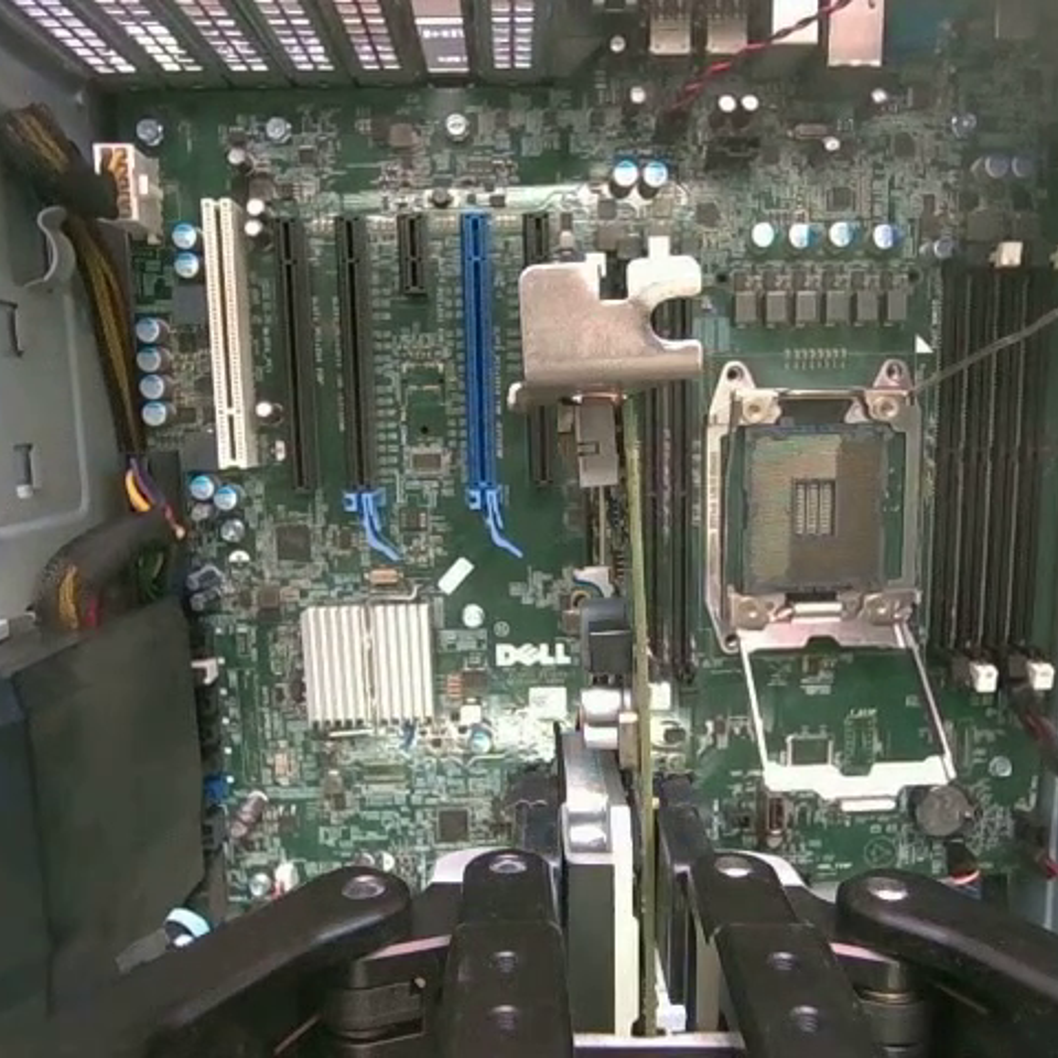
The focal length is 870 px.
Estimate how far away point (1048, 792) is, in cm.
32.3
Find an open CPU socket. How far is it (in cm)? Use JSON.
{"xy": [816, 510], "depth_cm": 30.6}
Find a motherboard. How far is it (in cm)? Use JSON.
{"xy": [400, 441], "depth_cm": 29.7}
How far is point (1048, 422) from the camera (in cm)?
30.5
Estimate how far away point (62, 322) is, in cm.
25.8
